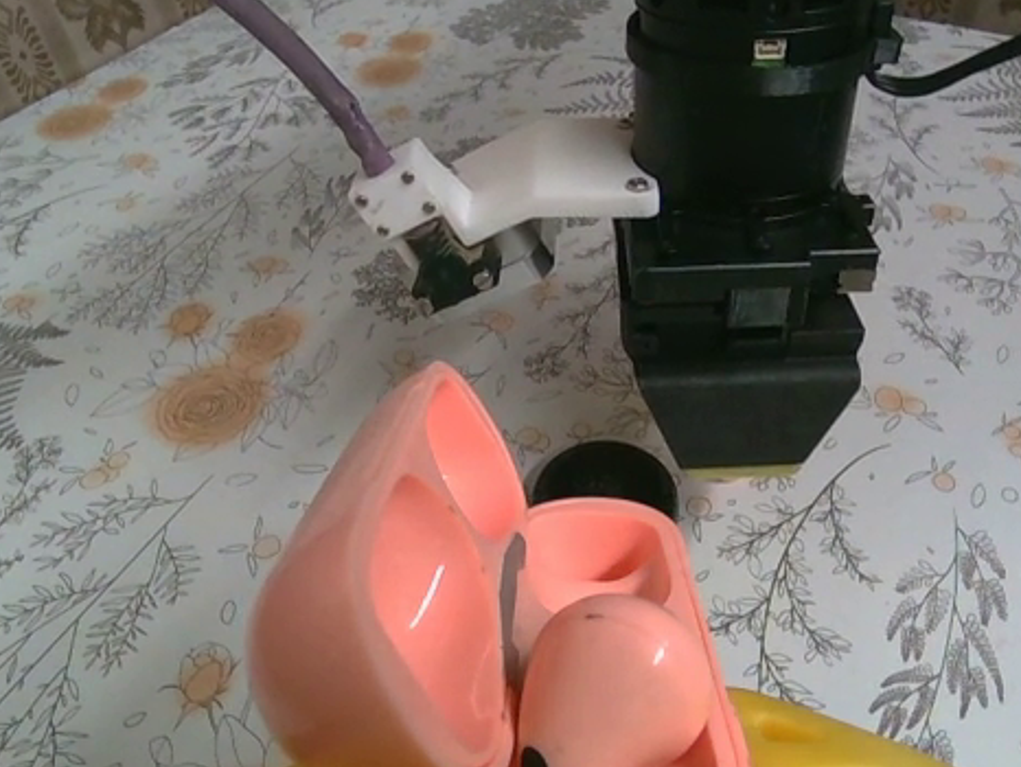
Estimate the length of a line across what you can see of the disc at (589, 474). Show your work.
Actual size ~ 4.6 cm
Opposite edges: (540, 468), (675, 485)
Size in the image = sqrt((675 - 540)**2 + (485 - 468)**2) = 136 px
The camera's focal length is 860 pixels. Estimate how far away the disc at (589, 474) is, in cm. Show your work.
Distance from the camera = focal length * actual size / size in the image = 860 * 4.6 / 136 = 29.1 cm
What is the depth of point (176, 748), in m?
0.244
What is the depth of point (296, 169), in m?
0.451
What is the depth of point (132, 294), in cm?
38.2
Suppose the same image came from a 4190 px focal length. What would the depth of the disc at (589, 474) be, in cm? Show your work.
Distance from the camera = focal length * actual size / size in the image = 4190 * 4.6 / 136 = 141.7 cm
